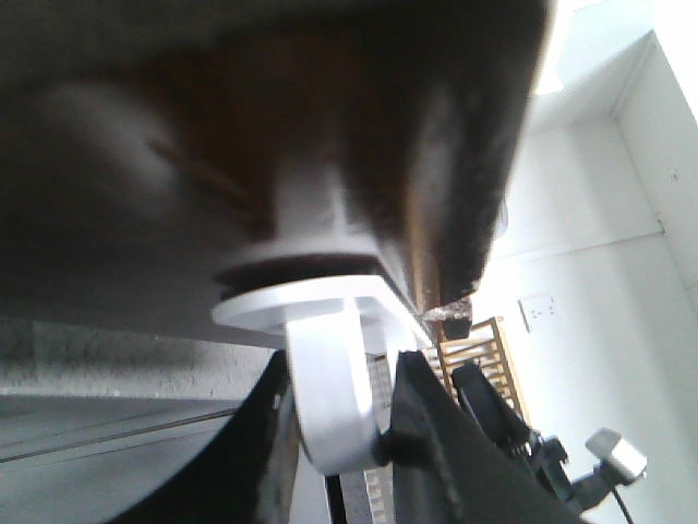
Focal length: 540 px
The point at (261, 268) or the point at (504, 445), which one's closer? Answer: point at (261, 268)
Estimate the distance from the camera to the point at (371, 179). (Unit: cm) Digits only. Answer: 6.2
Find the distance between the point at (212, 252) and the camera. (Unit: cm) Digits only. Answer: 7.8
What's the depth to the point at (224, 311), in cm? Digits only. Answer: 8.9
Could you tell me how far apart the point at (261, 268) and the point at (433, 145) really are, in cm? Digits only. Answer: 4.0
How far back from the lens is the point at (297, 280), in cm? Digits only. Answer: 9.4
Looking at this photo, what's the depth of the point at (433, 145), in cm? Digits only. Answer: 5.7
